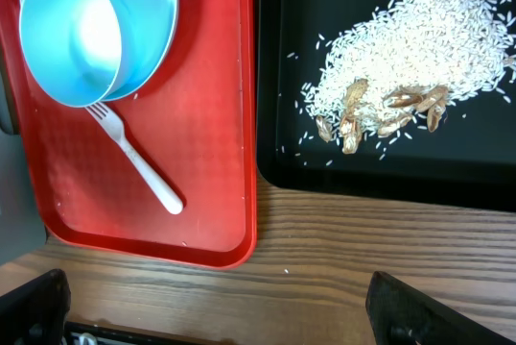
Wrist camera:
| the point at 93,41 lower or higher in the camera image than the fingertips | higher |
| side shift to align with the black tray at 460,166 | right by 19.6 cm |
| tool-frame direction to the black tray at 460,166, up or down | down |
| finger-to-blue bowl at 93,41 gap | 32.1 cm |
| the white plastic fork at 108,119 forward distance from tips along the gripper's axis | 26.7 cm |
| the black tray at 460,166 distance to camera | 25.0 cm |
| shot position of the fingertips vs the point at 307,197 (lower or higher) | lower |
